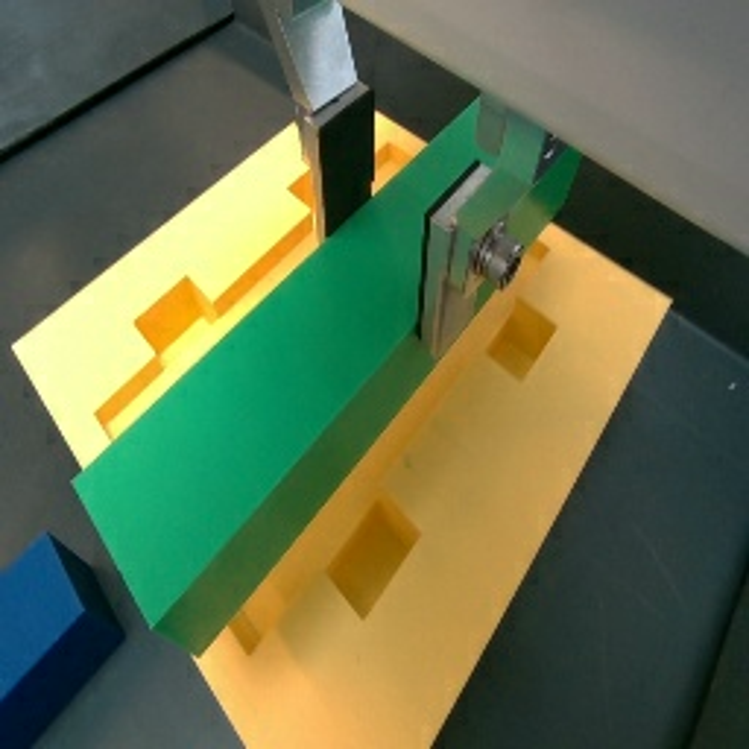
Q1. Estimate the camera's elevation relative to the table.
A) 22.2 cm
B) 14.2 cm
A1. A) 22.2 cm

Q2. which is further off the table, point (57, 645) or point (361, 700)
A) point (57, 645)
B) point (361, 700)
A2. B) point (361, 700)

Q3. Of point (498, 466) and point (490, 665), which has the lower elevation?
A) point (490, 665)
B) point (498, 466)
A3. A) point (490, 665)

